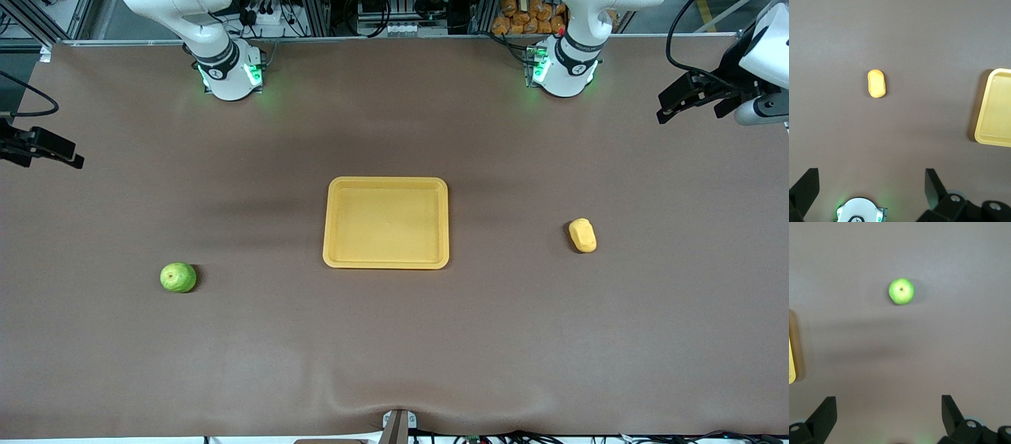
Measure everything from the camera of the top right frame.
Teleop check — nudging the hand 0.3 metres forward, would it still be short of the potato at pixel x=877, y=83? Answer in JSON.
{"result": true}
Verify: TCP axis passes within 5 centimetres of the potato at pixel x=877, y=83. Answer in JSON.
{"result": false}
